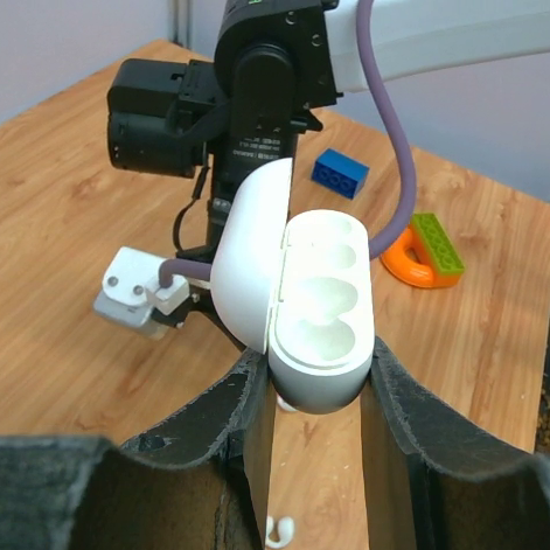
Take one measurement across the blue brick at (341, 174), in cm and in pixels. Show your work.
Physical size ≈ 6.6 cm
Edge pixels: (317, 162), (362, 184)
Size in the image = √((362 - 317)² + (184 - 162)²) = 50 px
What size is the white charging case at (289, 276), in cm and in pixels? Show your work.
Physical size ≈ 6.2 cm
Edge pixels: (281, 160), (300, 409)
Size in the image = √((300 - 281)² + (409 - 160)²) = 250 px
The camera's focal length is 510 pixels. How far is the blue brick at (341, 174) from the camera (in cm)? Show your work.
Depth = focal length × physical size / size in the image = 510 × 6.6 / 50 = 67.3 cm
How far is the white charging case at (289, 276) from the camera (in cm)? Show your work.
Depth = focal length × physical size / size in the image = 510 × 6.2 / 250 = 12.6 cm
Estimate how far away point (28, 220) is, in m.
0.530
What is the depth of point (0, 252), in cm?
49.6
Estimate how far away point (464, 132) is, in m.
0.799
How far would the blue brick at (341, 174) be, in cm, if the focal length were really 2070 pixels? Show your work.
Depth = focal length × physical size / size in the image = 2070 × 6.6 / 50 = 273.2 cm
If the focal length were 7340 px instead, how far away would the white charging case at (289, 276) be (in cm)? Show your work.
Depth = focal length × physical size / size in the image = 7340 × 6.2 / 250 = 182.0 cm
